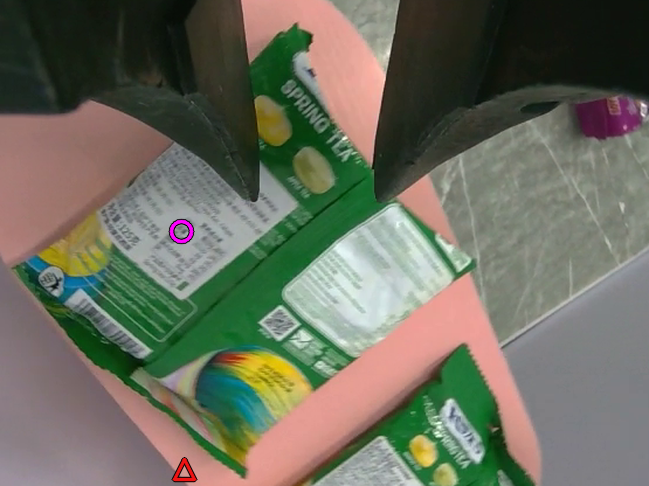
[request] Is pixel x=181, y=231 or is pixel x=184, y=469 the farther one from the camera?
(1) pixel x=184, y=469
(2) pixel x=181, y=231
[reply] 1
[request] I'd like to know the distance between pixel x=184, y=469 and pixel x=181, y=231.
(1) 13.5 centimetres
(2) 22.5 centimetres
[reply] 1
